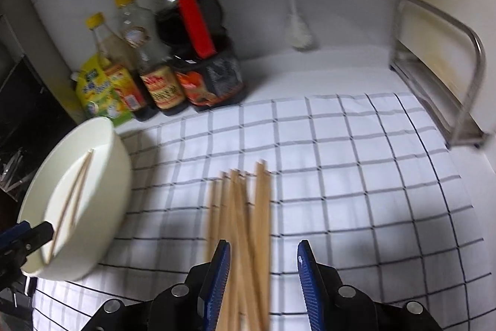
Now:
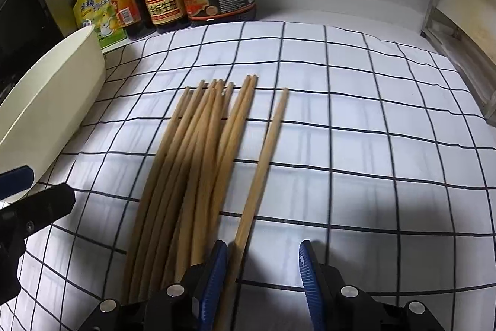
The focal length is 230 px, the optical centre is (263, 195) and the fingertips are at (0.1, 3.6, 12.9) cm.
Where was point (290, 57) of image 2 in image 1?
[285, 139]
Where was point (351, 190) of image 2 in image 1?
[343, 241]
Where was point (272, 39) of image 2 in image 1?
[268, 124]
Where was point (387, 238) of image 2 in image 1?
[371, 270]
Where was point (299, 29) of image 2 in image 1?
[287, 108]
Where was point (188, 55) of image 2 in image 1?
[202, 144]
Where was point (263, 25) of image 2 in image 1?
[257, 108]
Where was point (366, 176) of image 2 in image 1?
[352, 231]
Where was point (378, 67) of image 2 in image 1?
[355, 131]
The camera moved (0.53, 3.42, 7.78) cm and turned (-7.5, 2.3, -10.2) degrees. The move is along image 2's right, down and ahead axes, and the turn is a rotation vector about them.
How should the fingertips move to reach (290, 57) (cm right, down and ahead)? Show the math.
Match in image 1: (285, 139)
Lens distortion: too large to triangulate
Estimated depth ≈ 19.6 cm
Right of the camera ≈ 2.6 cm
Down from the camera ≈ -13.7 cm
From the fingertips = (right, down, depth) - fingertips = (2.6, -13.7, 19.6) - (0.1, 3.6, 12.9) = (2.5, -17.3, 6.7) cm
If I closed now, would that point be between the fingertips? no
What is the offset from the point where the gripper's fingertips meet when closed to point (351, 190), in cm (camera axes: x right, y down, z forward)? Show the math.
Match in image 1: (343, 241)
Lens distortion: too large to triangulate
Estimated depth ≈ 14.1 cm
Right of the camera ≈ 5.7 cm
Down from the camera ≈ -0.4 cm
From the fingertips = (right, down, depth) - fingertips = (5.7, -0.4, 14.1) - (0.1, 3.6, 12.9) = (5.6, -4.0, 1.2) cm
If I closed now, would that point be between the fingertips? no
